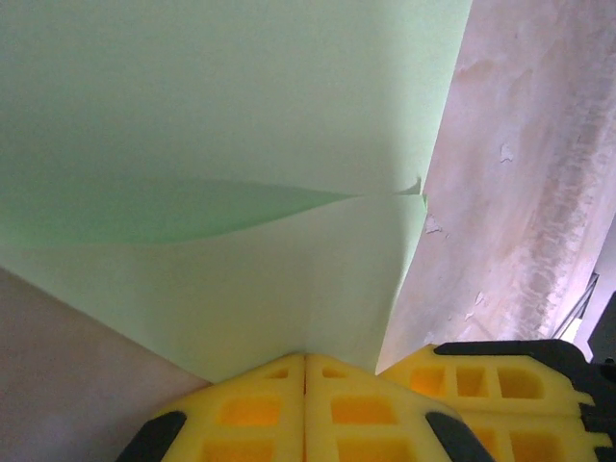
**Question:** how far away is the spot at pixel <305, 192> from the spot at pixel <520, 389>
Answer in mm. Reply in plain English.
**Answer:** approx 83 mm

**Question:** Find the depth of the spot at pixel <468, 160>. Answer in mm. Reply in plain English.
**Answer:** Looks like 124 mm.

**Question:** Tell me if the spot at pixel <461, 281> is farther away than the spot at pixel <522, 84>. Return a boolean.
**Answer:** true

